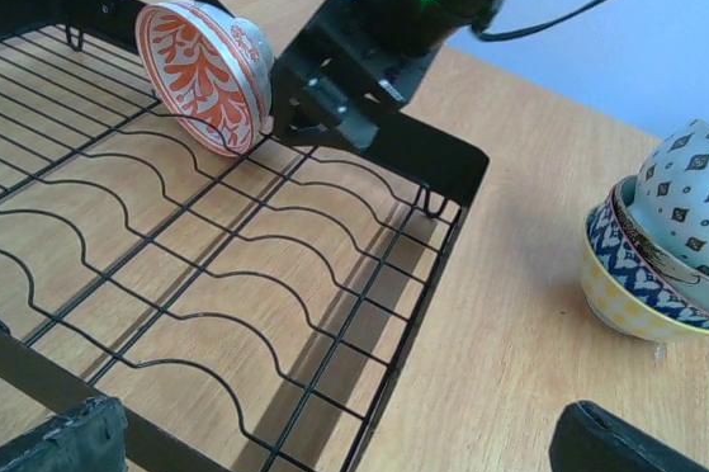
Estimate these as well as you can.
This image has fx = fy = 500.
* **the patterned bowl @ (614, 306) offset from the jaw tips along pointing direction (inches):** 8.3
* **TCP lateral offset to the rack @ (48, 109) (inches; positive means right):** -9.2
* **fingertip plane to the rack @ (48, 109) (inches):** 12.8
* **left or right from the jaws to the patterned bowl @ (614, 306):** right
